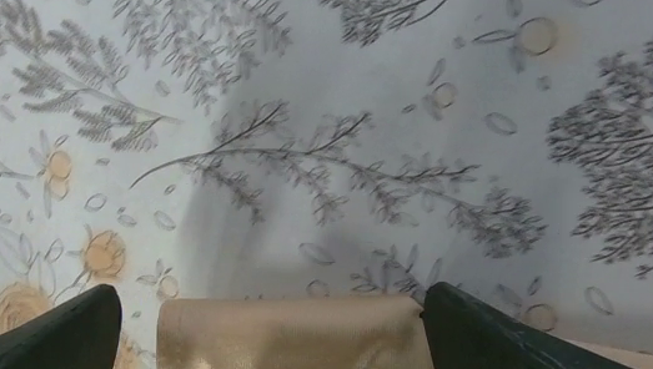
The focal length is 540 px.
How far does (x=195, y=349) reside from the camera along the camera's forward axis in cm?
15.0

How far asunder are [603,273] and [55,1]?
0.196 meters

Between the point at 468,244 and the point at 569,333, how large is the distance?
0.034 meters

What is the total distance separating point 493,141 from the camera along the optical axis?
14.8 centimetres

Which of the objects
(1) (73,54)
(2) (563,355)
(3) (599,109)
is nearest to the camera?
(2) (563,355)

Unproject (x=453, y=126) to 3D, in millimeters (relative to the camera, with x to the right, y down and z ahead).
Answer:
(34, -15, 150)

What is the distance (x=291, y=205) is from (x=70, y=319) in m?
0.076

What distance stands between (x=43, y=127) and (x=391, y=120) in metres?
0.132

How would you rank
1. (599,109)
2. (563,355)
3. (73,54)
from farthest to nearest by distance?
(73,54)
(599,109)
(563,355)

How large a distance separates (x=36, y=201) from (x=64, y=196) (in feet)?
0.048

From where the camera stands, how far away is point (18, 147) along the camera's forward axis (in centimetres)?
20.1

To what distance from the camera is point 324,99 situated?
0.530 feet

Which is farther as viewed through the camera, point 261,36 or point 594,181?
point 261,36

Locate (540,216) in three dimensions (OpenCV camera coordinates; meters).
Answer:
(0.055, 0.009, 0.145)

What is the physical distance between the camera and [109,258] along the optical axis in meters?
0.190

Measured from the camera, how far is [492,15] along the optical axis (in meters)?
0.147

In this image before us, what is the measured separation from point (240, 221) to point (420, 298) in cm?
6.1

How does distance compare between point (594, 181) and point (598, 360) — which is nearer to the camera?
point (598, 360)

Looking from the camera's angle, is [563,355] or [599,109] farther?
[599,109]

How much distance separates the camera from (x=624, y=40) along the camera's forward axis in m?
0.138

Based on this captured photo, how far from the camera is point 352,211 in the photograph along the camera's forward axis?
160mm

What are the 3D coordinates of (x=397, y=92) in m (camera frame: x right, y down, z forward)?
(0.019, -0.025, 0.155)

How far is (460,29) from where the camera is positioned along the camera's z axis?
14.9 centimetres
